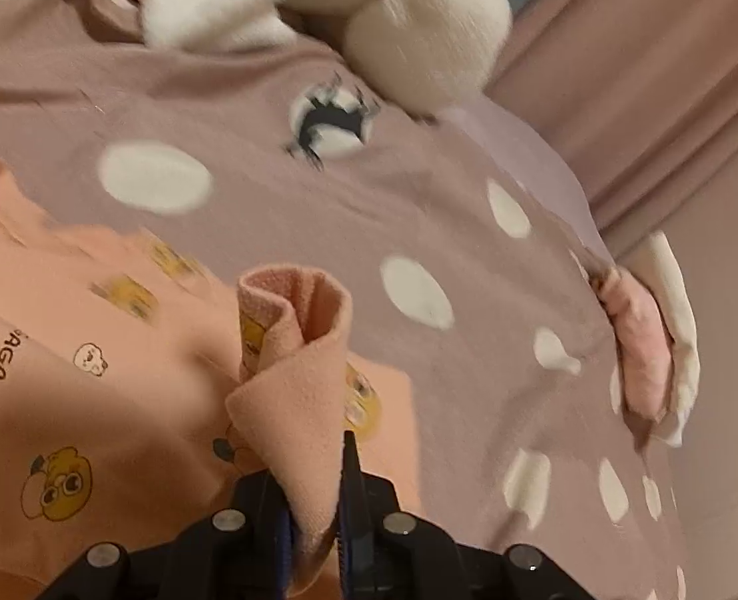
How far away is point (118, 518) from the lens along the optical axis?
0.272 ft

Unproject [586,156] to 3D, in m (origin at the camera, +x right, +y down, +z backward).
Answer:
(0.671, -0.447, -1.071)

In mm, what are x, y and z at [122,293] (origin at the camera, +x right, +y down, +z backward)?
(-83, -4, -120)

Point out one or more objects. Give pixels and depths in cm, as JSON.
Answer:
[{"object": "pinched cloth", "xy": [300, 371], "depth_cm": 7.9}, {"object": "mauve polka-dot bedspread", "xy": [199, 104], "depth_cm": 24.8}]

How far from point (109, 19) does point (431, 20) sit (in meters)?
0.251

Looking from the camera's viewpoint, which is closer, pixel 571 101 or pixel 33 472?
pixel 33 472

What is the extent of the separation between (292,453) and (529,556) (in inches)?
2.05

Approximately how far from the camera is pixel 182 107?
0.778ft

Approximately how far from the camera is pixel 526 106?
982mm

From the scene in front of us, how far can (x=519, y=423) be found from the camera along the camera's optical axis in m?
0.271

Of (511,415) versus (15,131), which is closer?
(15,131)

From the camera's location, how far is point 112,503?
0.275 ft

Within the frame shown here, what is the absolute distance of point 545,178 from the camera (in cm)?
68.4

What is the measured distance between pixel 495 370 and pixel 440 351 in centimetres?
5.8

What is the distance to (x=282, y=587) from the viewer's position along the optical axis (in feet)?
0.189

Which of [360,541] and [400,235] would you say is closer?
[360,541]

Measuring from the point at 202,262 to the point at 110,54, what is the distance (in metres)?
0.173

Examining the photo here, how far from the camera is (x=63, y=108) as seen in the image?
17.4 centimetres
